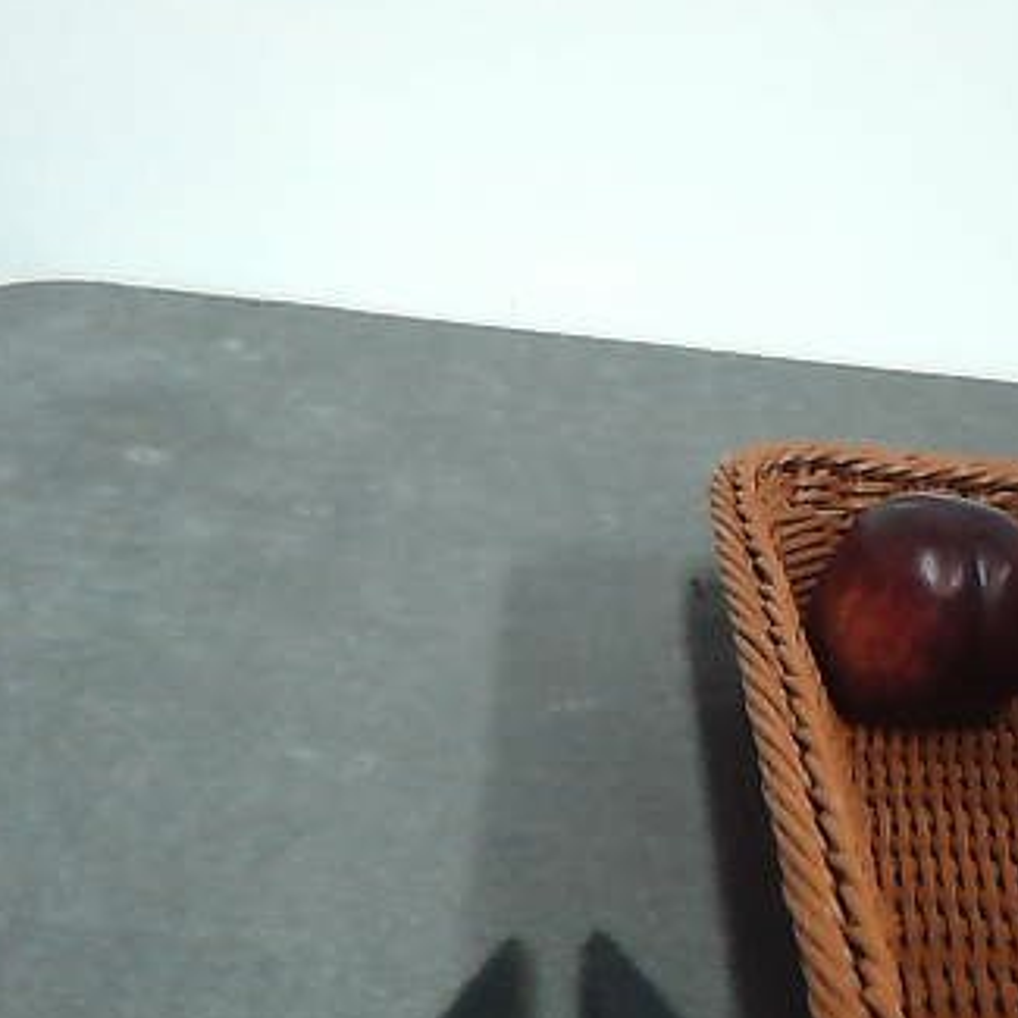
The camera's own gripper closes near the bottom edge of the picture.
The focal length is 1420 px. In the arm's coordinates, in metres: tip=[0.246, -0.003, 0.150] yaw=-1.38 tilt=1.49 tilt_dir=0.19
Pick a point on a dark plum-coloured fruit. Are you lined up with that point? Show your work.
Dark plum-coloured fruit: pixel (931, 606)
Spot straight below the gripper: below the picture
Error right in the picture ≈ 0.103 m
Error up in the picture ≈ 0.244 m
Picture right, in the arm's axes = (cos(yaw), sin(yaw)) = (cos(-1.38), sin(-1.38)) = (0.190, -0.982)
Picture up, in the arm's axes = (-sin(yaw), cos(yaw)) = (0.982, 0.190)
Move = error right * picture right + error up * picture up = 0.103 * (0.190, -0.982) + 0.244 * (0.982, 0.190) = (0.259, -0.055) m
Goal = tip + move = (0.246, -0.003) + (0.259, -0.055) = (0.505, -0.058) m
Distance to move = sqrt(0.259^2 + (-0.055)^2) = 0.265 m
Lined up (within 0.02 m)? 0.265 >= 0.02, so no
